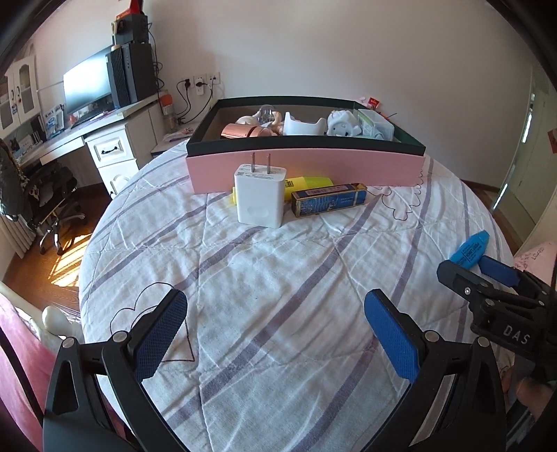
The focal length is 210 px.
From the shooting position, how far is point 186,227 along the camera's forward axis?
183 mm

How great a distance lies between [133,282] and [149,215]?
0.267ft

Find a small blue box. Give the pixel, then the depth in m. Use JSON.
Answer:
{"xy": [329, 200], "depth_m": 0.197}

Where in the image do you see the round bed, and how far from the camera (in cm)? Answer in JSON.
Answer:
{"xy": [278, 278], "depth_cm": 14.8}

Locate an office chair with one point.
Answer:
[41, 194]

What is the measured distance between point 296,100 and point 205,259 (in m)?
0.355

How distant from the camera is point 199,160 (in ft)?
0.647

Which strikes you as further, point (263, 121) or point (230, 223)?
point (263, 121)

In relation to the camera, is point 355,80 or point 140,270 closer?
point 140,270

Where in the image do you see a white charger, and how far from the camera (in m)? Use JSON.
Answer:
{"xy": [259, 197], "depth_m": 0.169}

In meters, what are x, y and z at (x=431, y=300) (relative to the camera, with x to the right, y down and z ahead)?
(0.122, 0.056, 0.127)

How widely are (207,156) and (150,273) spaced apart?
0.121 m

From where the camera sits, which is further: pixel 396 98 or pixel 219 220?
pixel 396 98

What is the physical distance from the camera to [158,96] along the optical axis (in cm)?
98.6

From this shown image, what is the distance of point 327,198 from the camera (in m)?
0.195

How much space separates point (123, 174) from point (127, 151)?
15.4cm

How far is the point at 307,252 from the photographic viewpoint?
16.4 cm

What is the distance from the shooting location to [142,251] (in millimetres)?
162

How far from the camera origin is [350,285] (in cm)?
14.3

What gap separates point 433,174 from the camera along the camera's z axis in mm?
269

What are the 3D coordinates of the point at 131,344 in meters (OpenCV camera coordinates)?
(-0.053, 0.043, 0.058)

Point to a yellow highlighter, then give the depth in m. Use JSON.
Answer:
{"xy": [310, 181], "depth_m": 0.214}
